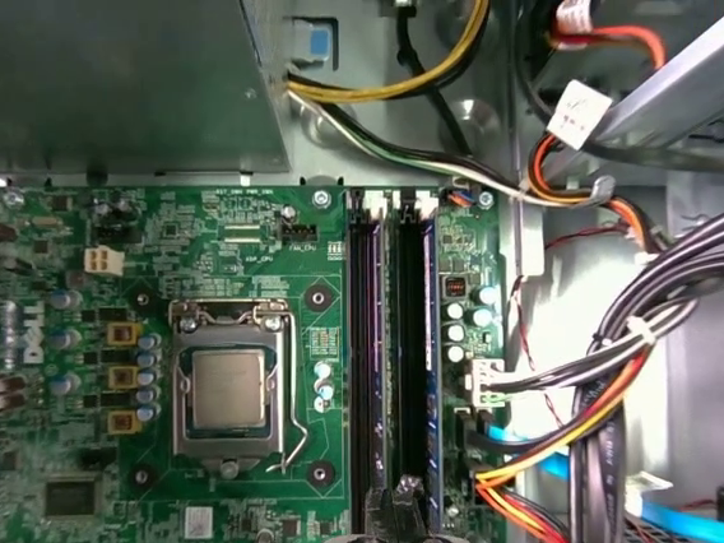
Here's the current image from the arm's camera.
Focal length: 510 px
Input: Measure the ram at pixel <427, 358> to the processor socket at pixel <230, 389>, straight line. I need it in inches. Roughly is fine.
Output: Roughly 3 inches in a straight line.
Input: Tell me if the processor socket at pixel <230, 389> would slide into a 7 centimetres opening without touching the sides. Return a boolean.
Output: True
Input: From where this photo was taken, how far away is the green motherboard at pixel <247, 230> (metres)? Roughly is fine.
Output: Roughly 0.22 metres from the viewpoint.
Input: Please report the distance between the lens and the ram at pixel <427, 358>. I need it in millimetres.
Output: Estimated at 203 millimetres.
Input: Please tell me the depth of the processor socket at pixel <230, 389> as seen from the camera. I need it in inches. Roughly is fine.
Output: Estimated at 8 inches.
